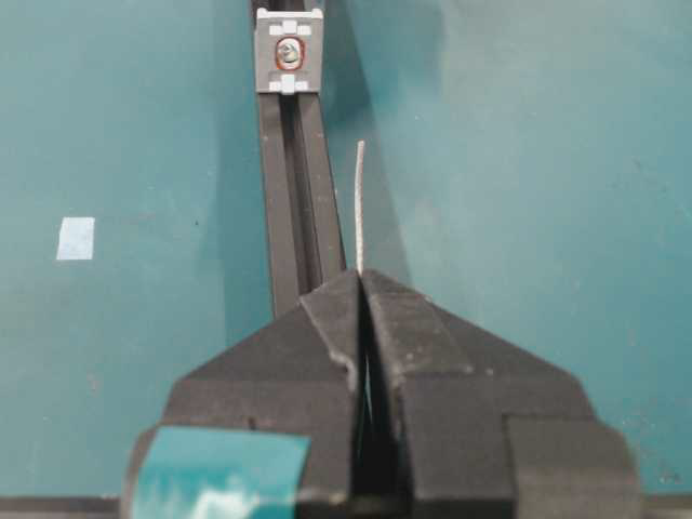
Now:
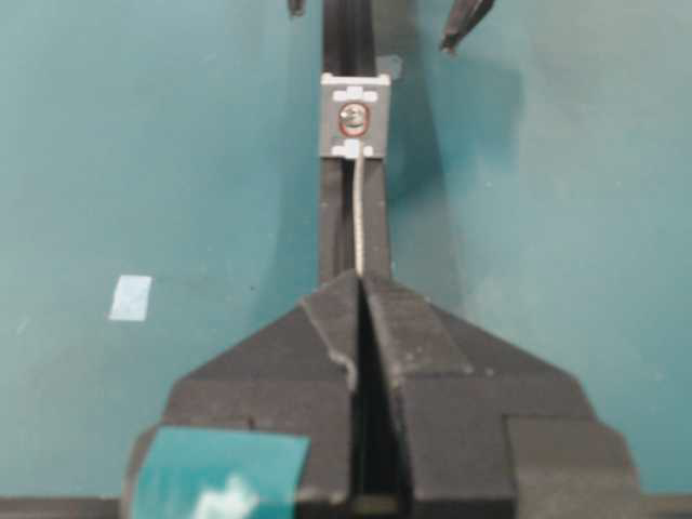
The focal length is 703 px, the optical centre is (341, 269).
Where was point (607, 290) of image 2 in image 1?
[528, 209]
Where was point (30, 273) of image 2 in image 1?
out of view
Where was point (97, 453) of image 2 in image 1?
[60, 388]
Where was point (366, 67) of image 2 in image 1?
[294, 3]
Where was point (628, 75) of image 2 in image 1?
[540, 6]
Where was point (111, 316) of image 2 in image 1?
[58, 256]
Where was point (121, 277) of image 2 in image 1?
[64, 219]
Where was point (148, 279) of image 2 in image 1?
[92, 220]
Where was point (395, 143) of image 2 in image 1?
[326, 74]
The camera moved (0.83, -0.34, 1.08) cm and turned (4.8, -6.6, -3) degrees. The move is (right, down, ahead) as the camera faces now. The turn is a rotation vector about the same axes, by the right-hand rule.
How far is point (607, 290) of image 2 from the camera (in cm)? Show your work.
Match in image 1: (528, 209)
Lens distortion: small
With the camera's turn undone = (528, 209) rotated by (-4.8, 6.6, 3) degrees = (619, 279)
Parallax in x = 619 − 607 = 12 px
Pixels from centre = 619 − 341 = 278 px
Depth = (focal length × move right − pixels from centre × move ahead) / parallax = (703 × 0.83 − 278 × 1.08) / 12 = (583.49 − 300.24) / 12 = 283.25 / 12 = 23.6 cm
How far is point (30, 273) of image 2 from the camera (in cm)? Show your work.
Match in image 1: out of view, so can't triangulate
Depth ≈ 22.4 cm
